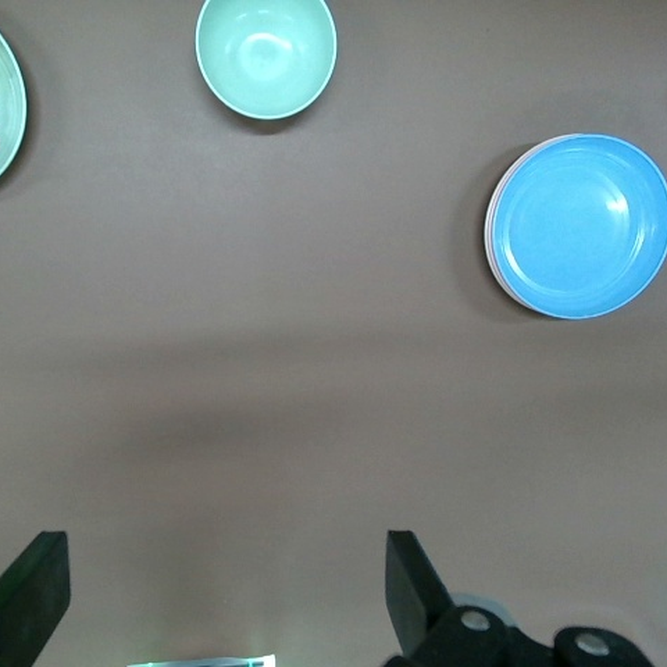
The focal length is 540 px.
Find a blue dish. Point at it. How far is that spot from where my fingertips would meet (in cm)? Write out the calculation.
Where the fingertips would meet: pixel (229, 543), depth ≈ 16.4 cm
Blue dish: pixel (581, 227), depth ≈ 60.6 cm
Forward = object depth - fingertip depth = 60.6 - 16.4 = 44.2 cm
Right of the fingertips ≈ 37.2 cm
Down from the fingertips ≈ -19.0 cm
Straight-line distance = √(forward² + right² + down²) = √(44.2² + 37.2² + (-19.0)²) = 60.8 cm
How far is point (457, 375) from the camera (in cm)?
64.3
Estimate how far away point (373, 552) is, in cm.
68.4
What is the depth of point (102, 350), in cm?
60.7
